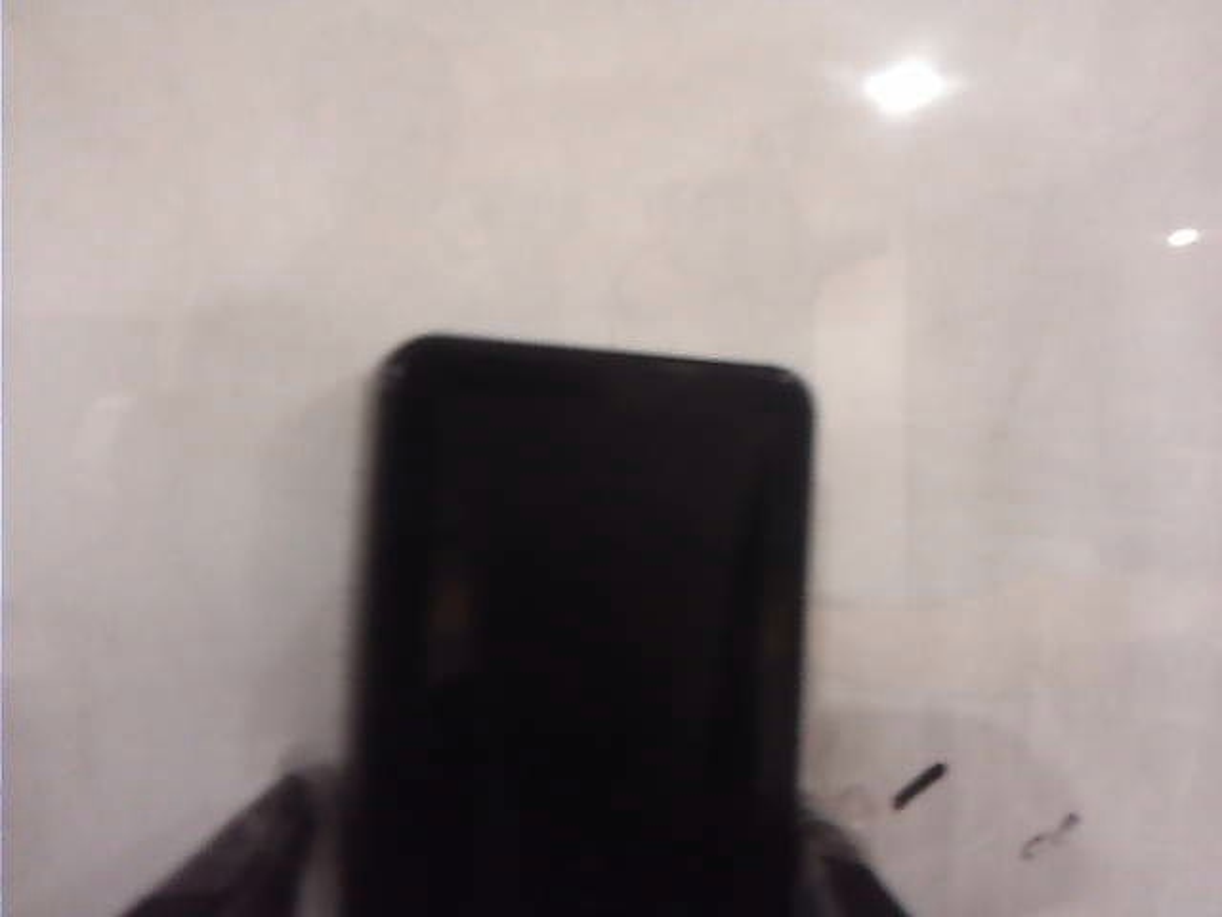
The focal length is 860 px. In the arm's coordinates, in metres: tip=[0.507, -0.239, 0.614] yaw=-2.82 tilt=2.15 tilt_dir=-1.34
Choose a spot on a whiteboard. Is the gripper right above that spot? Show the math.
Whiteboard: pixel (193, 287)
Going straight down, the gripper lands at: (542, 808)
Gap right in the image: about -0.034 m
Gap up in the image: about -0.003 m
Image right, in the arm's axes = (cos(yaw), sin(yaw)) = (cos(-2.82), sin(-2.82)) = (-0.949, -0.316)
Image up, in the arm's axes = (-sin(yaw), cos(yaw)) = (0.316, -0.949)
Move = gap right * image right + gap up * image up = -0.034 * (-0.949, -0.316) + (-0.003) * (0.316, -0.949) = (0.031, 0.014) m
Target = tip + move = (0.507, -0.239) + (0.031, 0.014) = (0.538, -0.225) m
Distance to move = sqrt(0.031^2 + 0.014^2) = 0.034 m
Lined up (within 0.02 m)? 0.034 >= 0.02, so no
